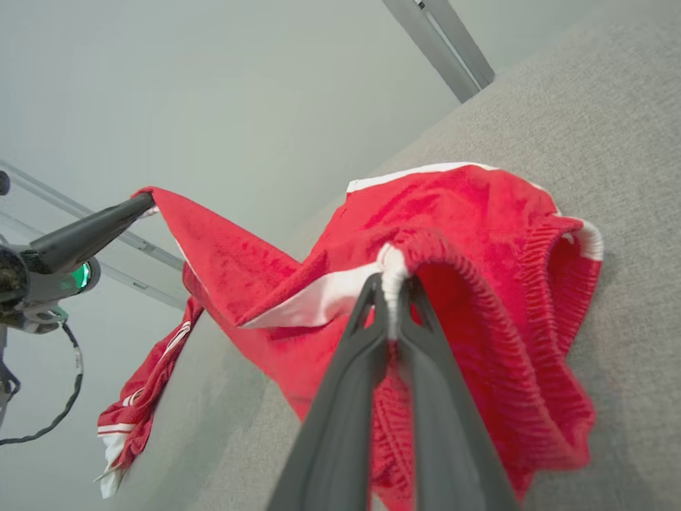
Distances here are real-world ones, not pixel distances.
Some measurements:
Input: Point 340,106 and point 357,18: distance?
Output: 155 mm
Input: How far from the camera would you say point 336,116 is?
Output: 693 mm
Input: Which is closer to where the photo was taken from, point 340,106 or point 169,328?
Output: point 340,106
Input: Find the real distance, not the image one, between point 169,328 and point 336,116.
Output: 812 mm
Input: Which one is closer up, point 618,218 or point 357,18?
Output: point 618,218
Input: How far does the camera sit from point 674,283?
Output: 119 mm
